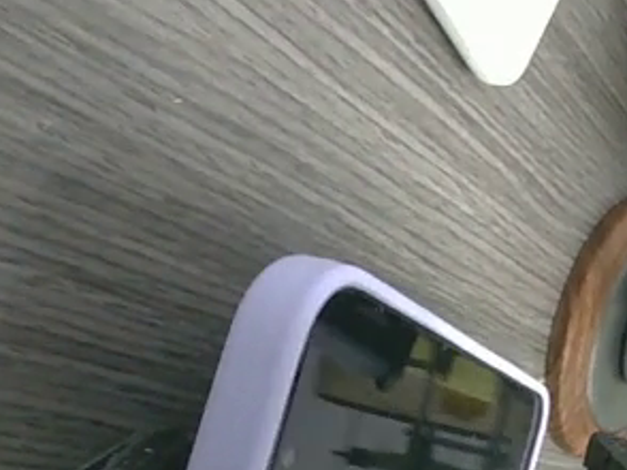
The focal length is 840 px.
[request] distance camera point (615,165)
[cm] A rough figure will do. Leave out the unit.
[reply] 26
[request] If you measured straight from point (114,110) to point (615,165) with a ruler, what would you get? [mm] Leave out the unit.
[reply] 177
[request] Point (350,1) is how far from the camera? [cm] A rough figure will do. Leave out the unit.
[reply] 17
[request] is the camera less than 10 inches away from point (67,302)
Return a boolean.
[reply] true
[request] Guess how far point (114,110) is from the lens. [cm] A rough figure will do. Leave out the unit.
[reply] 13
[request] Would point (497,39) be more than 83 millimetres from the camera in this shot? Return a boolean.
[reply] true
